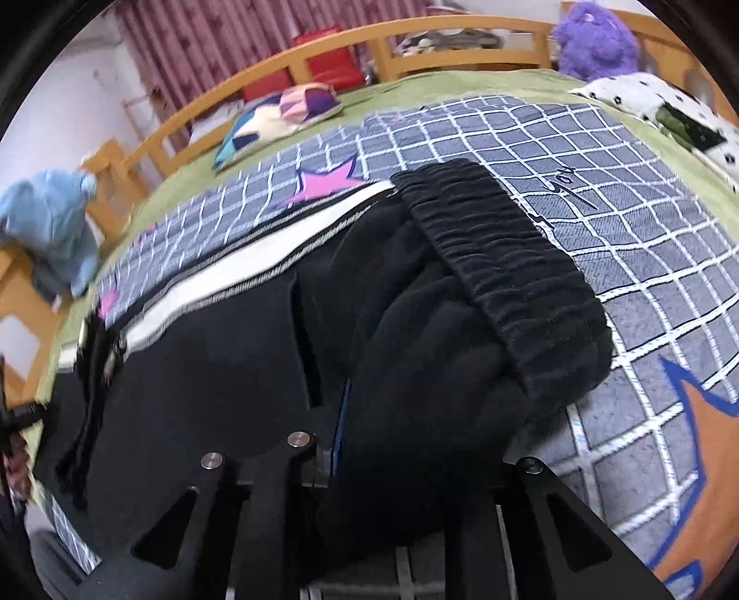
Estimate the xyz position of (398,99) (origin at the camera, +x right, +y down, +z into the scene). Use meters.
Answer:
(0.057, -0.516, 0.542)

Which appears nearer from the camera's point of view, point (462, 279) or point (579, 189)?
point (462, 279)

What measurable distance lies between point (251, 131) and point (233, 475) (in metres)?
0.740

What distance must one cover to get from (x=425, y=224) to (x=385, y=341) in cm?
5.0

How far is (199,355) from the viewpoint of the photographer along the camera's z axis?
0.516 ft

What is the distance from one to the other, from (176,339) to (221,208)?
0.258 m

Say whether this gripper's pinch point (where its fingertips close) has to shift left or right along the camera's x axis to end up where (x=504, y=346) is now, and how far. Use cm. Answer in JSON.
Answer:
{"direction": "right", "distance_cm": 3.4}

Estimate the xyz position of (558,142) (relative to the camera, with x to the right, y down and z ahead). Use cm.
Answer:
(21.3, -20.0, 23.5)

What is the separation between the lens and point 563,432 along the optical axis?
95 mm

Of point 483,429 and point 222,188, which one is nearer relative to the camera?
point 483,429

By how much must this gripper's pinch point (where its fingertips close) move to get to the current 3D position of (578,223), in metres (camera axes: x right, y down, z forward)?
(0.150, -0.105, 0.036)

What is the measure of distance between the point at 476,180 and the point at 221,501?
0.161 meters

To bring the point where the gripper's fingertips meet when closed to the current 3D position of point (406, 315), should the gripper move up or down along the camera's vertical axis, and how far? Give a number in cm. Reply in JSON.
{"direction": "up", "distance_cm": 3.6}

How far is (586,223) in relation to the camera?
0.535 ft

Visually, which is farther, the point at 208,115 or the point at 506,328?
the point at 208,115

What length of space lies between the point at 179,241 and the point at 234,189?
0.384 ft

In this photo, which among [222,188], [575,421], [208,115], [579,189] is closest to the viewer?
[575,421]

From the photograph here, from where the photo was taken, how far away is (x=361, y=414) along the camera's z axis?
0.275 ft

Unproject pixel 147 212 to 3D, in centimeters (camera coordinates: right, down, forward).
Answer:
(-79.4, -35.6, 70.6)

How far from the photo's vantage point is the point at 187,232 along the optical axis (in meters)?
0.352

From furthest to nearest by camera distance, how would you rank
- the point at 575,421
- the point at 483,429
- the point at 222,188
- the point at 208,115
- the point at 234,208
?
1. the point at 208,115
2. the point at 222,188
3. the point at 234,208
4. the point at 575,421
5. the point at 483,429

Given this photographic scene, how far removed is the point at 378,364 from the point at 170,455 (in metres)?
0.148

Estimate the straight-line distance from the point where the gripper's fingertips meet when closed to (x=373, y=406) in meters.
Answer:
0.047

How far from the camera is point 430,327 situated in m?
0.083

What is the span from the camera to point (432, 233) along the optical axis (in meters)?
0.103

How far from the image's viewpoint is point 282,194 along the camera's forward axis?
1.033 feet

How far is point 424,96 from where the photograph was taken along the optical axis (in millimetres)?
523
